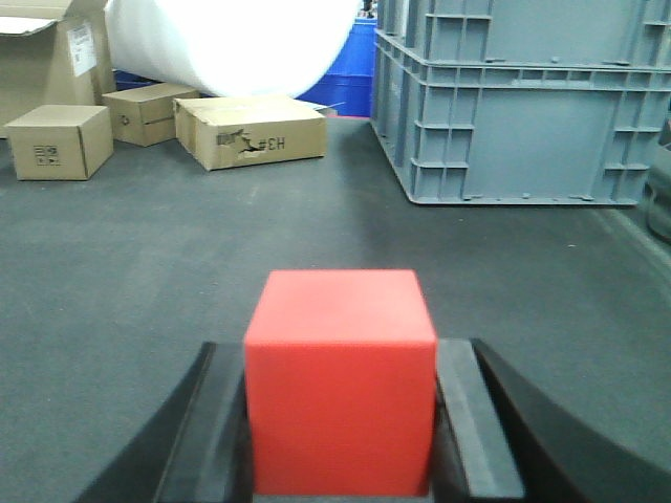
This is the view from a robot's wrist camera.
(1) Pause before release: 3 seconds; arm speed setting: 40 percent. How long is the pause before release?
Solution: The pause before release is 3 seconds.
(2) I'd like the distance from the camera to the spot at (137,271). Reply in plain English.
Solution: From the viewpoint of this photo, the spot at (137,271) is 26.2 inches away.
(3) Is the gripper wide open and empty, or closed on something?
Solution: The gripper appears closed on a red block.
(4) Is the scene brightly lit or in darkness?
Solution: Brightly lit
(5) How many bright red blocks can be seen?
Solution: Just one
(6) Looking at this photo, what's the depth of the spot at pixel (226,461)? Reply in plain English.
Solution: The camera sees the spot at pixel (226,461) at a depth of 3.9 inches.
